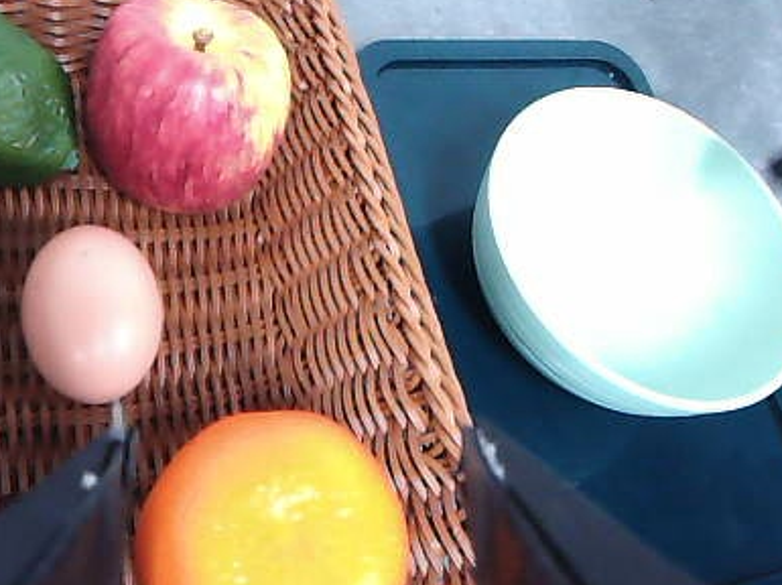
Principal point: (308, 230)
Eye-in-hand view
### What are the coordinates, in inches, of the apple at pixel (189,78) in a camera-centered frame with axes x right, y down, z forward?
(-1.5, -1.9, 11.6)

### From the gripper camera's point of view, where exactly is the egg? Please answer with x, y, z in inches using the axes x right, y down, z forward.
(-2.6, 0.8, 11.2)

